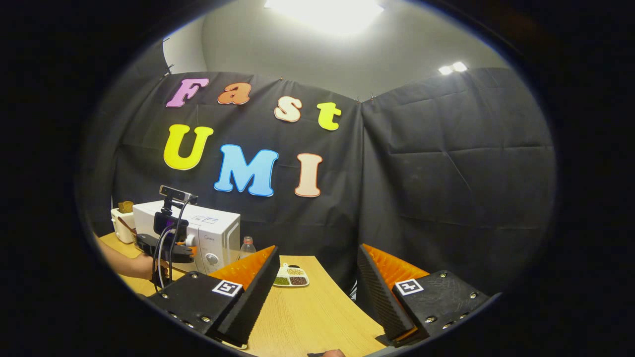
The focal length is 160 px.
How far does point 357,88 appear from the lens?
4.033ft

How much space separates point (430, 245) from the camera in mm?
536

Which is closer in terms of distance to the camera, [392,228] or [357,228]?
[392,228]

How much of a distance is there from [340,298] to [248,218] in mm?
668

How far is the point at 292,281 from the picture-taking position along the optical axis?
50.7 centimetres

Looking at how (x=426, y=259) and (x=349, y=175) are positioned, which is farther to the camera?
(x=349, y=175)

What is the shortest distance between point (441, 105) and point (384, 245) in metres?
0.889

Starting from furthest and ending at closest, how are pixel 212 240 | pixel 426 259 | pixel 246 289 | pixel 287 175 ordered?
pixel 287 175, pixel 426 259, pixel 212 240, pixel 246 289

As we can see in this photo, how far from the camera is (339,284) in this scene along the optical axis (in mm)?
923

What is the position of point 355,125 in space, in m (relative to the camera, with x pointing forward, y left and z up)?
(1.050, -0.268, 0.460)

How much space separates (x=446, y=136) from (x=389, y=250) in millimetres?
696

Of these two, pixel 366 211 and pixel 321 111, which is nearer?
pixel 366 211

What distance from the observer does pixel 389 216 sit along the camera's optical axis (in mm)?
761

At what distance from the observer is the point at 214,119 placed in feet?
2.581

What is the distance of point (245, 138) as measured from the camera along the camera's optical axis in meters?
0.856

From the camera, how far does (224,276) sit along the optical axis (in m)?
0.077

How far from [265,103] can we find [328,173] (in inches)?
27.71

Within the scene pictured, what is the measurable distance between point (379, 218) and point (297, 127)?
0.799 meters

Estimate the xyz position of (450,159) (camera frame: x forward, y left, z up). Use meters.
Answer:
(0.509, -0.575, 0.113)

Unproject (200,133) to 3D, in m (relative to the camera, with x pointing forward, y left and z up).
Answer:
(0.747, 0.732, 0.344)

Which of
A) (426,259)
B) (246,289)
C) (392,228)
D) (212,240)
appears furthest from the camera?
(392,228)

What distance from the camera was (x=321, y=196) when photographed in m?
0.975

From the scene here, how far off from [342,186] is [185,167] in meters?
0.994
